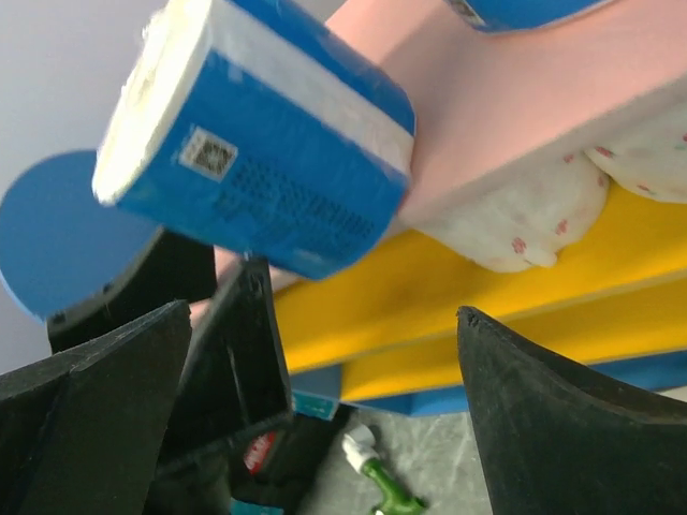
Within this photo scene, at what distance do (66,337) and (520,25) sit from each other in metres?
0.28

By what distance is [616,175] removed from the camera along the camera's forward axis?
9.50 inches

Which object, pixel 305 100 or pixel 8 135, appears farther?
pixel 8 135

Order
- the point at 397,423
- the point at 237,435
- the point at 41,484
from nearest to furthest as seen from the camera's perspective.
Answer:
1. the point at 41,484
2. the point at 237,435
3. the point at 397,423

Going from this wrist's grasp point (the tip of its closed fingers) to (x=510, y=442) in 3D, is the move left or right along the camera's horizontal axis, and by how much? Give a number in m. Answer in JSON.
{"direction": "right", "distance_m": 0.044}

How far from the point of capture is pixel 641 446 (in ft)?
0.19

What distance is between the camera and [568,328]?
39.5cm

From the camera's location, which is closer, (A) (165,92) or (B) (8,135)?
(A) (165,92)

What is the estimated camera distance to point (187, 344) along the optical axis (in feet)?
0.48

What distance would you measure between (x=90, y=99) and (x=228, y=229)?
0.38 meters

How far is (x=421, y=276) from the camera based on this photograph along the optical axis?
1.175ft

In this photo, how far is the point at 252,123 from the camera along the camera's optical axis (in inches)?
6.09

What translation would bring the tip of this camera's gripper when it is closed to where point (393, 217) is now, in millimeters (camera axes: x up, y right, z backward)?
(35, 29, -54)

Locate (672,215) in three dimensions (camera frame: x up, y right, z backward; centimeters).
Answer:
(2.2, 17.0, -24.0)

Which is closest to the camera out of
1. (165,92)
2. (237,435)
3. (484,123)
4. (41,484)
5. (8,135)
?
(41,484)

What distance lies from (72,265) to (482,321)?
403 mm

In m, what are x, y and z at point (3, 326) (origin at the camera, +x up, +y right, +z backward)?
(-0.113, -0.557, -0.749)

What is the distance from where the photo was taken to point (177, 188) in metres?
0.16

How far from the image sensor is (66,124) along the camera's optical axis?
489mm

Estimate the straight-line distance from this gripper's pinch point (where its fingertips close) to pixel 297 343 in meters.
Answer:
0.31

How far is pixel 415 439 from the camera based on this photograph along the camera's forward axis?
646 millimetres

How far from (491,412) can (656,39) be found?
12.1cm

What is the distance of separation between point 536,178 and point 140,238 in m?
0.38

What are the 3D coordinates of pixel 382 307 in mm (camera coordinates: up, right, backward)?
(-40, 32, -379)

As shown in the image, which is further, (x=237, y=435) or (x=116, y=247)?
(x=116, y=247)

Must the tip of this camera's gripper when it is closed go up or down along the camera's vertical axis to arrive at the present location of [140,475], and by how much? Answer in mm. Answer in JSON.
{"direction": "down", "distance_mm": 36}

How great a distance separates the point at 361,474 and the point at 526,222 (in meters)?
0.57
